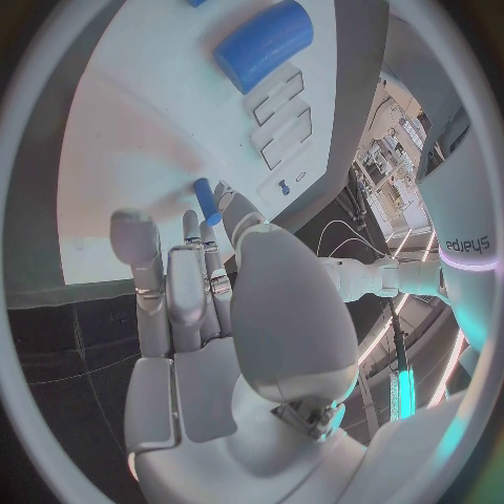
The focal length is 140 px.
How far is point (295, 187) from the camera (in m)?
0.282
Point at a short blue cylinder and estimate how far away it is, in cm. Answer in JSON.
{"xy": [202, 186], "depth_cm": 13.7}
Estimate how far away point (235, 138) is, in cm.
12.6
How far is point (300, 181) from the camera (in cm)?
27.0
